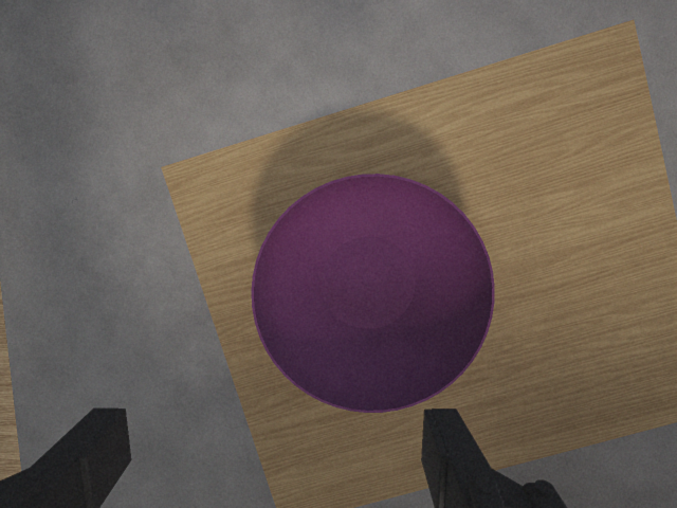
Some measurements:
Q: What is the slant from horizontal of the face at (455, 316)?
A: 46 deg.
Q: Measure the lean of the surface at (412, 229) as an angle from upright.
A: 56 deg.
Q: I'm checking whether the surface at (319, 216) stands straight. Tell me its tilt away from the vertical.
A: 47 deg.
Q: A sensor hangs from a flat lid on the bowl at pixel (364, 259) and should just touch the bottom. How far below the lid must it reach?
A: 5.5 centimetres.
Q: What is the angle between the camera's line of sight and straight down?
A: 7 deg.
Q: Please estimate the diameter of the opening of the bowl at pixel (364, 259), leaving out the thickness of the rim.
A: 17.0 centimetres.
